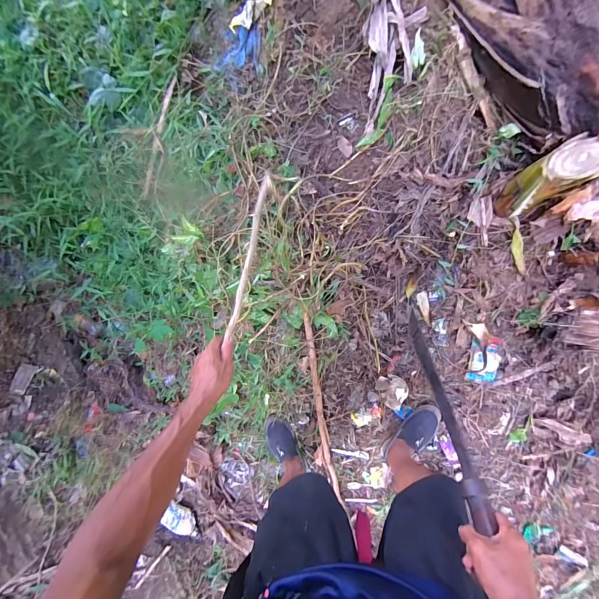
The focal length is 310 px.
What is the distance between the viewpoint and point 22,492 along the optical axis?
113.6 centimetres

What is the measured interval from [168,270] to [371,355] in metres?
0.81

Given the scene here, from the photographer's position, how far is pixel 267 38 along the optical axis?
0.95 metres

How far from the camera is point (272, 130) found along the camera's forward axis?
1.04 meters

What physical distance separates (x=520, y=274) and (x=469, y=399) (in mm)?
453

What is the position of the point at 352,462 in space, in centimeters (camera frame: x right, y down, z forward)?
(19.9, 61.5, 116.1)

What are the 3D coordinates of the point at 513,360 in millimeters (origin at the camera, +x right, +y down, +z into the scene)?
(713, 202, 1022)

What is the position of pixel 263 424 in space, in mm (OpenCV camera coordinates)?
(-141, 483, 1183)

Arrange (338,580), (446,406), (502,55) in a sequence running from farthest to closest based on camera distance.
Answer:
(502,55) → (446,406) → (338,580)

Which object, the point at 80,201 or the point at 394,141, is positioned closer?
the point at 394,141

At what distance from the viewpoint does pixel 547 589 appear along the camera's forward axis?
3.462 ft

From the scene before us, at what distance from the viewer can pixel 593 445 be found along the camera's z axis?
41.17 inches

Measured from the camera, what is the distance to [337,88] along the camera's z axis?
924 millimetres

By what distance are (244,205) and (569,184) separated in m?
0.83

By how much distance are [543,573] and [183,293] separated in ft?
5.29

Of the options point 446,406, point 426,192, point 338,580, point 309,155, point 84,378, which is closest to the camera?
point 338,580

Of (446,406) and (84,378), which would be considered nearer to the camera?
(446,406)

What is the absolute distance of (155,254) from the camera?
118.0 cm

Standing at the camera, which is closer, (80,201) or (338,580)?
(338,580)

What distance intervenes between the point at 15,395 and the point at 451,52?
1.86m

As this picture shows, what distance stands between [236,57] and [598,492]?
75.86 inches

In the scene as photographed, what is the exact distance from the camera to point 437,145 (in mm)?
872

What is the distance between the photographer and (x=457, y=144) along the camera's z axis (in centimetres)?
83.3
